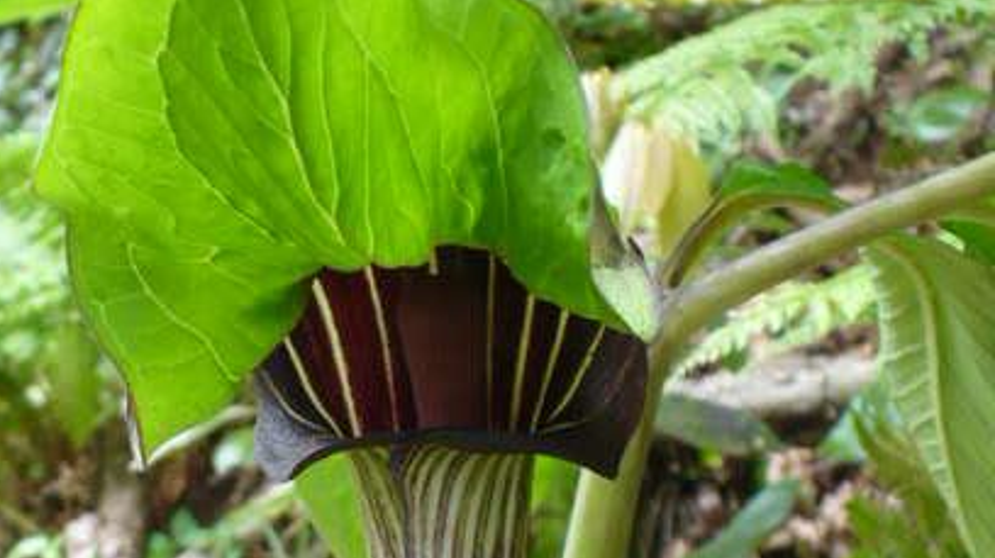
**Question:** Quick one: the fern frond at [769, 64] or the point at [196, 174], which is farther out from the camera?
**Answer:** The farther one is the fern frond at [769, 64].

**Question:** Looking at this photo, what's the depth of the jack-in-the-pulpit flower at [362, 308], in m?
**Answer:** Maybe 0.320 metres.

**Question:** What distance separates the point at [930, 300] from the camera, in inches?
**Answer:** 14.1 inches.

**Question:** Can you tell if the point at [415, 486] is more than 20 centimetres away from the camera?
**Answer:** yes

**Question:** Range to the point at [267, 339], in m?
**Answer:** I'd say 0.319 metres.

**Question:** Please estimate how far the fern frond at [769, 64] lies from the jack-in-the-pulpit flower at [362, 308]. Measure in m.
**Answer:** Around 0.455 metres.

